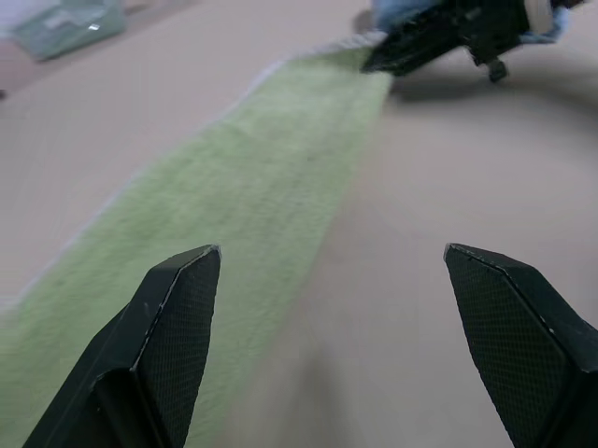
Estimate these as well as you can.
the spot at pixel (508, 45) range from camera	9.1 in
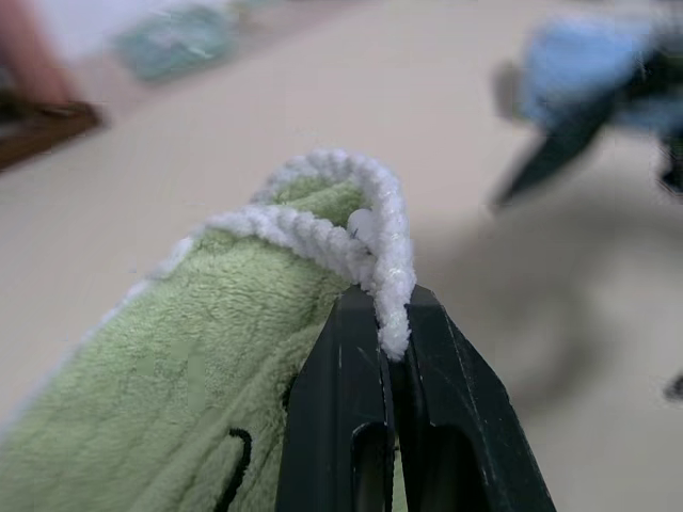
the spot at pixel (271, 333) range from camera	4.2 in
